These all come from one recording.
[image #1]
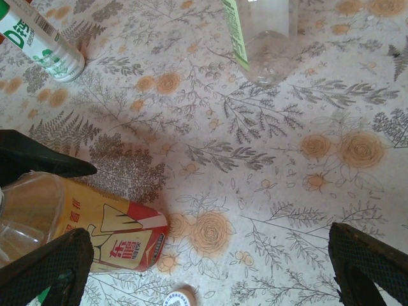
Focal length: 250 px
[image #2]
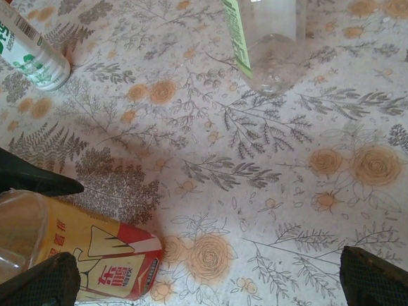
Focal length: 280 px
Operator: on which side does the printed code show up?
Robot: left
